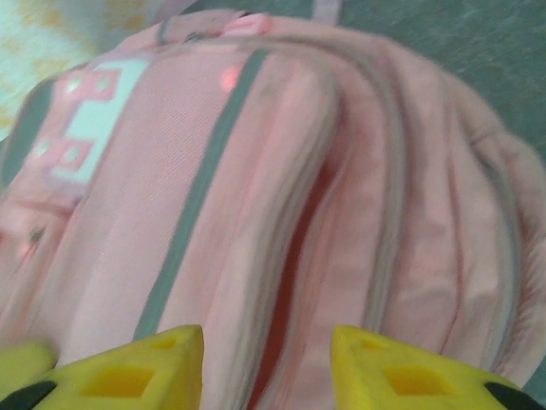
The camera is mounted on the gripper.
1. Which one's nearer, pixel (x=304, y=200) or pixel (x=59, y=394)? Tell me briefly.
Pixel (x=59, y=394), I think.
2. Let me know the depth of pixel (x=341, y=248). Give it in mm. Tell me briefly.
Roughly 179mm from the viewpoint.
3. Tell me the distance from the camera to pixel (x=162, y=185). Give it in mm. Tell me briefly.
Depth: 205mm.
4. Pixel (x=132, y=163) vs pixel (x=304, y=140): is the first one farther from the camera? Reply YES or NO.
YES
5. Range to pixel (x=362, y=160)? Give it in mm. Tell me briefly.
About 188mm.
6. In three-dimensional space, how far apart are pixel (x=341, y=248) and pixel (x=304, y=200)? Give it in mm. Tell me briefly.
Approximately 29mm.
